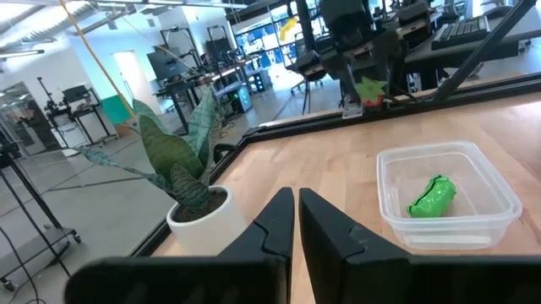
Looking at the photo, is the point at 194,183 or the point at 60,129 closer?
the point at 194,183

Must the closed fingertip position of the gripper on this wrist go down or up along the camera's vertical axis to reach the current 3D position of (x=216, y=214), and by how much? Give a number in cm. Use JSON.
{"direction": "down", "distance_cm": 6.0}

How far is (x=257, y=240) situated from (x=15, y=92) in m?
7.241

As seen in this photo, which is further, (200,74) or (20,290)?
(200,74)

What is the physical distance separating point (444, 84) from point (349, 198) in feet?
1.370

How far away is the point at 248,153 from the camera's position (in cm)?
76.5

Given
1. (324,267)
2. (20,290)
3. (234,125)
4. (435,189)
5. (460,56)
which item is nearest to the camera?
(324,267)

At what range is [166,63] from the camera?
4.543 m

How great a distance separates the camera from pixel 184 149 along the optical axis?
32.4cm

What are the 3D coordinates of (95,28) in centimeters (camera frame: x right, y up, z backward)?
(-328.3, 234.2, -500.8)

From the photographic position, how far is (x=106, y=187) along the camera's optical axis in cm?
391.4

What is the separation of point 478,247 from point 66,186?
5.646 meters

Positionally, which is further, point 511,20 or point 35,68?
point 35,68

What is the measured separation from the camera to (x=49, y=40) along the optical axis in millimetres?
5183

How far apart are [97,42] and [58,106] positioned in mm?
1587

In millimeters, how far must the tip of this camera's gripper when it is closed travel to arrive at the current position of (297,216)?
296

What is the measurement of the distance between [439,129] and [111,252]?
257.2cm

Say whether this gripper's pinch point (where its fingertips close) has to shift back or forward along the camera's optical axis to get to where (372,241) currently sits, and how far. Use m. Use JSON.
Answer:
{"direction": "back", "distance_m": 0.045}

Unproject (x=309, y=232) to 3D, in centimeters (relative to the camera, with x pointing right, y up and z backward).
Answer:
(1.2, -2.5, -8.7)

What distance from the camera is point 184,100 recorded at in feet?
16.328

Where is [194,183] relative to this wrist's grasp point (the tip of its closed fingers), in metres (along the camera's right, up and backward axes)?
(-0.112, -0.019, -0.249)

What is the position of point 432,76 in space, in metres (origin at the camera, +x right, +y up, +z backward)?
(0.571, 0.280, -0.970)

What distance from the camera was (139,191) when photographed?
11.224 ft

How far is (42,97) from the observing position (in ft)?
17.596

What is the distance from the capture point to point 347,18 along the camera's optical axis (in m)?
0.356

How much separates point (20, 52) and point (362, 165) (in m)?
6.978

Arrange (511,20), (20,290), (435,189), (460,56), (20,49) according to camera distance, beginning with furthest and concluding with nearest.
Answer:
(20,49), (20,290), (460,56), (511,20), (435,189)
